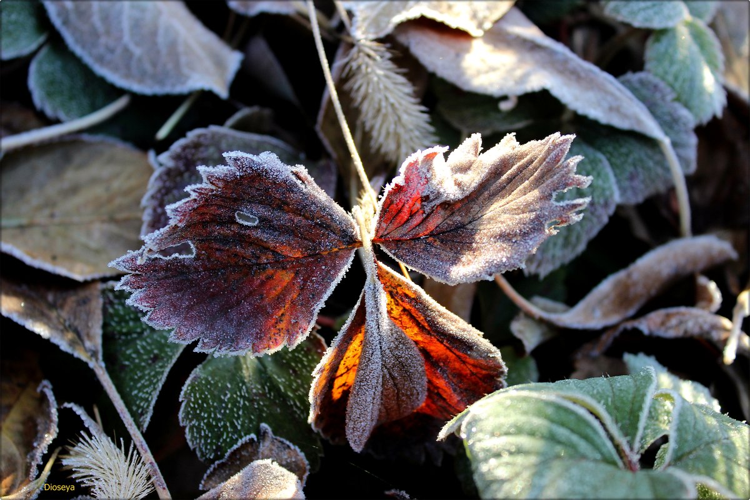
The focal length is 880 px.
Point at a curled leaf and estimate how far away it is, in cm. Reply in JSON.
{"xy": [477, 206], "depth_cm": 15.7}
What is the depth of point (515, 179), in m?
0.16
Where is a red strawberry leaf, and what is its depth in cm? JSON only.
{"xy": [244, 257], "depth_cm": 15.8}
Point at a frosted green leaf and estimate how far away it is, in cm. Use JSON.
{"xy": [135, 354], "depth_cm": 18.6}
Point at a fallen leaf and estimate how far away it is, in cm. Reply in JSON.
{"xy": [526, 70], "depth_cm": 19.2}
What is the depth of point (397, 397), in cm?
16.5
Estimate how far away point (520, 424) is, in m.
0.14
